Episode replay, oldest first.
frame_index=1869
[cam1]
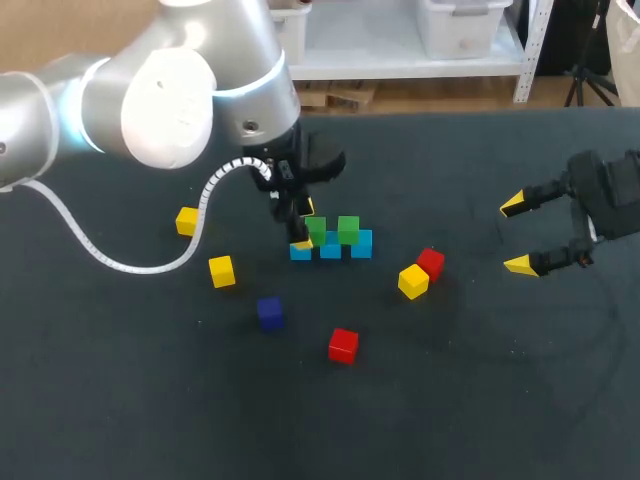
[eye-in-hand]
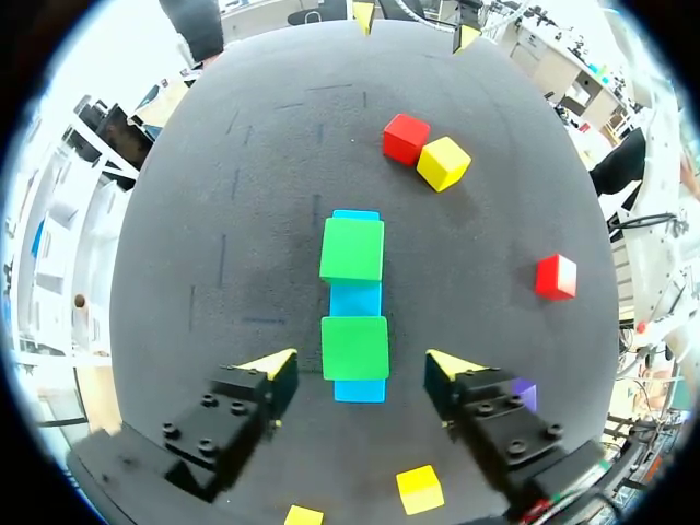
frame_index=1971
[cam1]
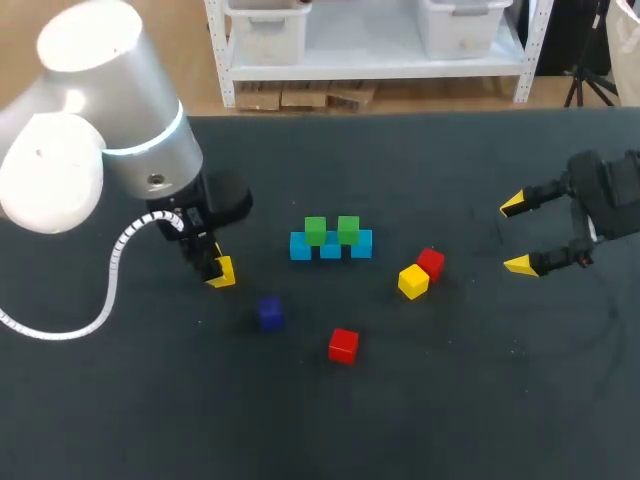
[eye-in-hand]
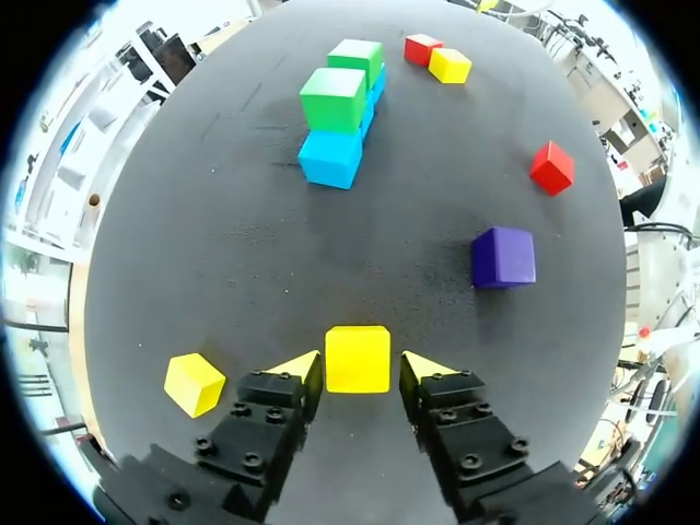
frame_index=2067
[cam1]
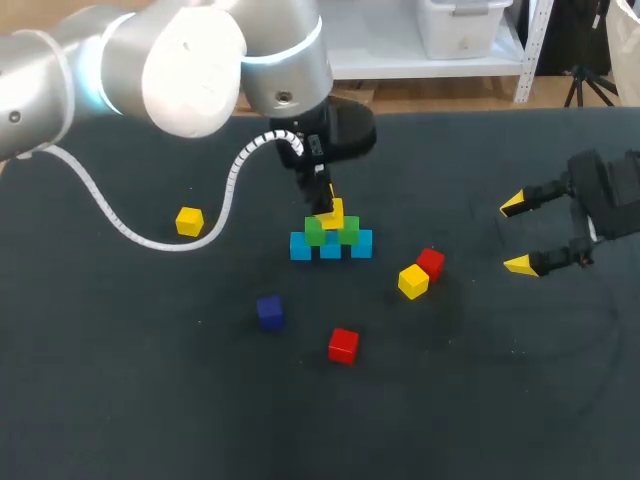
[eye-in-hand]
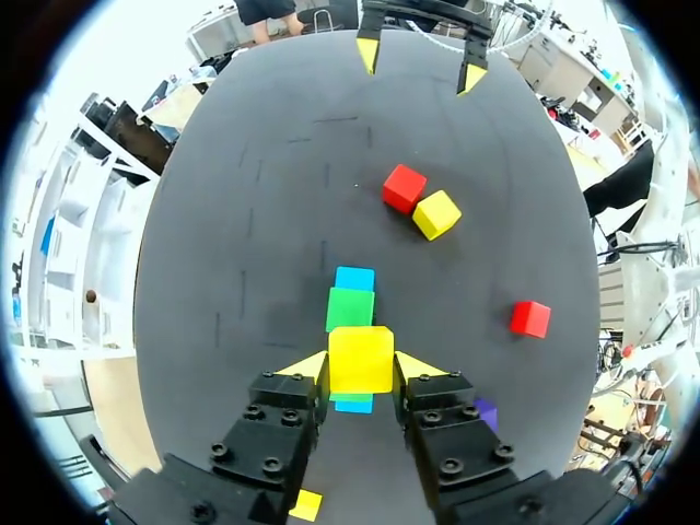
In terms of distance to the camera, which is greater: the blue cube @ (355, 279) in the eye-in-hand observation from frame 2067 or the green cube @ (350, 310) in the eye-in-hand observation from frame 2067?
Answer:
blue cube
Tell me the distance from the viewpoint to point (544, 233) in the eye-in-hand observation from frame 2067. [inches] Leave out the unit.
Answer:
8.4
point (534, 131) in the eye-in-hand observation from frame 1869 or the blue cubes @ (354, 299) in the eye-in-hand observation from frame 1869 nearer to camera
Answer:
blue cubes @ (354, 299) in the eye-in-hand observation from frame 1869
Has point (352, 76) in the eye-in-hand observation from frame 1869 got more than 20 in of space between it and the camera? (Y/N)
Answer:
N
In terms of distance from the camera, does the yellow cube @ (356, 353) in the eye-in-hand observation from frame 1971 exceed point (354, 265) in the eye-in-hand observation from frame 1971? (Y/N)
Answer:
N
